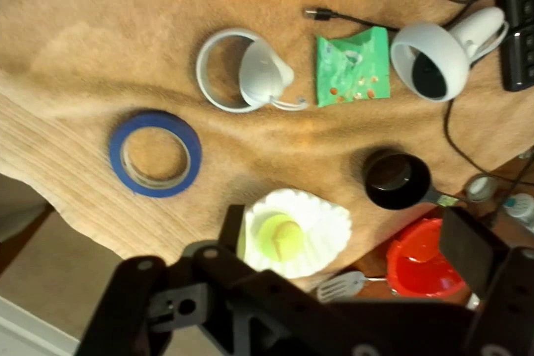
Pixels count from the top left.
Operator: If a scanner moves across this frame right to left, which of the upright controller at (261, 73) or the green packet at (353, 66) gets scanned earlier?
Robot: The green packet
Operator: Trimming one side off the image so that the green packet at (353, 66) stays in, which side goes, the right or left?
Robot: Left
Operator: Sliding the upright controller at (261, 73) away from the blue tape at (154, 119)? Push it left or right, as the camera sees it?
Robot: Right
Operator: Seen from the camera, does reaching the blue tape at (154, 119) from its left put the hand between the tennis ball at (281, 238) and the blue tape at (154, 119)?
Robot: No
